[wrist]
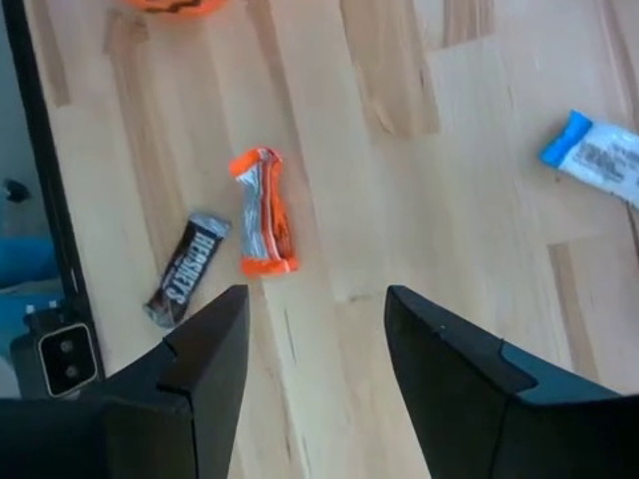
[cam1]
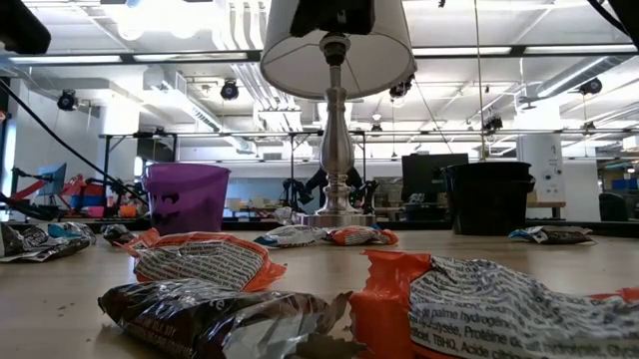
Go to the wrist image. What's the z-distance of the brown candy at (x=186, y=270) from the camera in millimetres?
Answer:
Somewhere near 297 millimetres.
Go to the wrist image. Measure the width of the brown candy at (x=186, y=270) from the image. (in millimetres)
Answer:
26 millimetres
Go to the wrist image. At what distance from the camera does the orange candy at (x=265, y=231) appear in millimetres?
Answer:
The depth is 273 millimetres.
